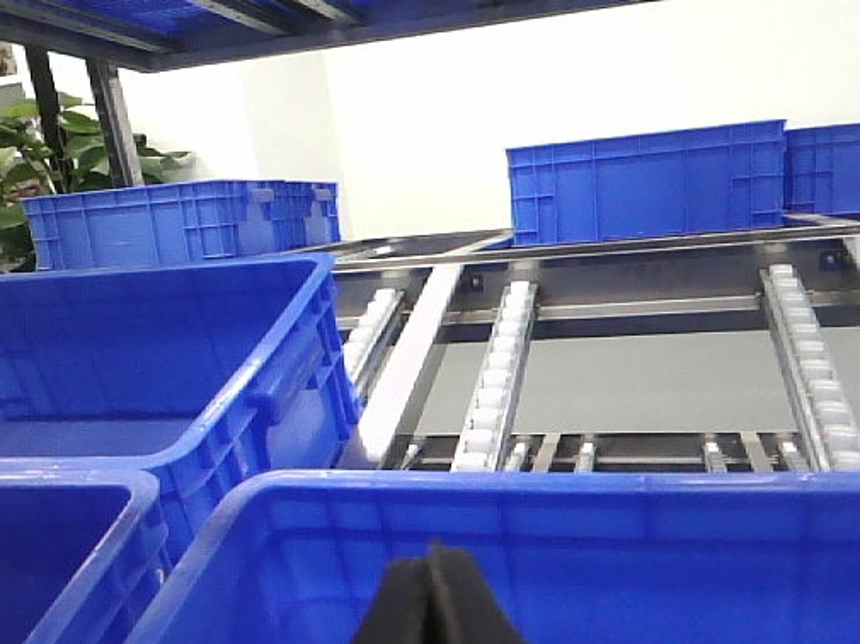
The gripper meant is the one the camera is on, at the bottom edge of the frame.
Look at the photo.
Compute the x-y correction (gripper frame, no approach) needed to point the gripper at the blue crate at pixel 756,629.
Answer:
16.8 centimetres right, then 19.2 centimetres down
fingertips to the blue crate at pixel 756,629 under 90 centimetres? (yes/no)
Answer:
Yes
